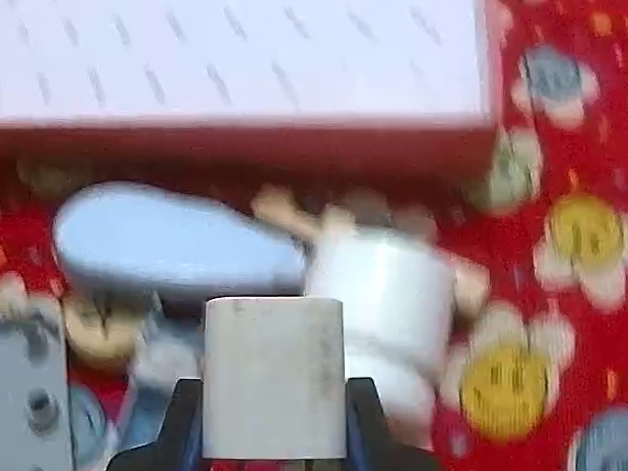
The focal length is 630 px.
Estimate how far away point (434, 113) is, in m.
0.222
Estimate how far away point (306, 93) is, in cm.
23.4
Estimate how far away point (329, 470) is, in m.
0.162
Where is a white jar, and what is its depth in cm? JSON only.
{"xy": [387, 295], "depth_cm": 14.9}
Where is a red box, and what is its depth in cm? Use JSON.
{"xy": [175, 138], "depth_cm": 20.1}
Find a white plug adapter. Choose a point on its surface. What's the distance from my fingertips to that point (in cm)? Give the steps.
Where the fingertips would meet: at (283, 410), depth ~ 12.9 cm
White plug adapter: at (272, 377), depth ~ 10.8 cm
Ahead = object depth - fingertip depth = 10.8 - 12.9 = -2.1 cm
Right of the fingertips ~ -0.2 cm
Down from the fingertips ~ -1.2 cm
Straight-line distance = sqrt(ahead**2 + right**2 + down**2) = sqrt((-2.1)**2 + (-0.2)**2 + (-1.2)**2) = 2.4 cm
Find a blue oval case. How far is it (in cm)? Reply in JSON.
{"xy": [166, 244], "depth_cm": 18.6}
